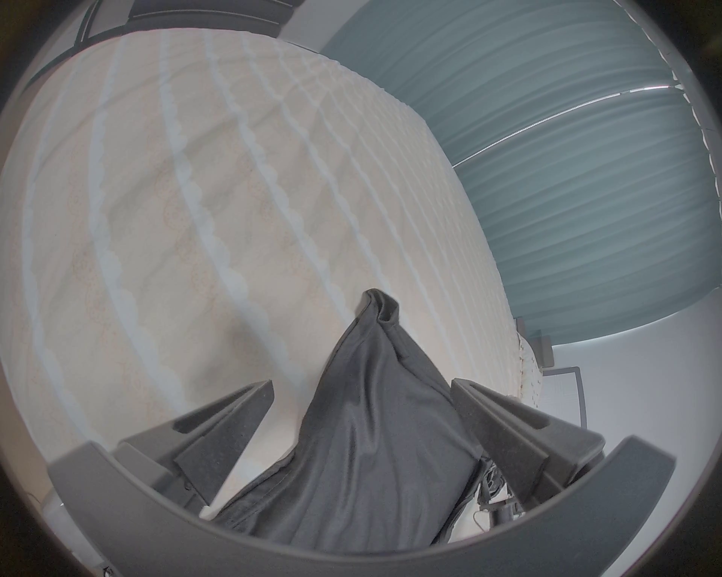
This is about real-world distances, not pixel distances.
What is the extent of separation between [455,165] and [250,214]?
1.454 meters

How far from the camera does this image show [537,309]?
124.4 cm

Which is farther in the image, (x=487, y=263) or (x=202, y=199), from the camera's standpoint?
(x=487, y=263)

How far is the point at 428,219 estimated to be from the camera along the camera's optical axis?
1.317ft

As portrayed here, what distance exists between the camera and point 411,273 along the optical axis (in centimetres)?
29.2

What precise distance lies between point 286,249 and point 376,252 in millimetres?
119

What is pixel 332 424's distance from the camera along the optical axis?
0.147 m

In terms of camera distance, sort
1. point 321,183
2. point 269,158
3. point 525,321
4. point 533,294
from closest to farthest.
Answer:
point 269,158, point 321,183, point 533,294, point 525,321

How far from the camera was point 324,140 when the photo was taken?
23.3 centimetres

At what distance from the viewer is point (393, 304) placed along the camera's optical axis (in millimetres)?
222

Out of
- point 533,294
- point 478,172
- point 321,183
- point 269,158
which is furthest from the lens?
point 533,294

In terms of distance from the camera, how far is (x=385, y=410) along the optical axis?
185 mm

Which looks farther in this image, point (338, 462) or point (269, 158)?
point (269, 158)

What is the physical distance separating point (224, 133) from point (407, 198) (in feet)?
1.034

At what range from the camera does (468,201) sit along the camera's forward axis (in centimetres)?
90.7

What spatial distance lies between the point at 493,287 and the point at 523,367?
0.636m

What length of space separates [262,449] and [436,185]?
0.689m

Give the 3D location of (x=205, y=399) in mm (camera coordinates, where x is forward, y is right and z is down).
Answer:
(95, -101, 73)

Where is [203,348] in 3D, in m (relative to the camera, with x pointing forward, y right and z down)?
(0.104, -0.104, 0.040)

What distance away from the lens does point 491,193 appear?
109.4 cm

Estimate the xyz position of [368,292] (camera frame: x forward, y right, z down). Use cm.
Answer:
(21.4, 0.9, 0.5)

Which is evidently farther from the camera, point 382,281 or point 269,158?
point 382,281

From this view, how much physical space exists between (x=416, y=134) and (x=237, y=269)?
0.817 meters
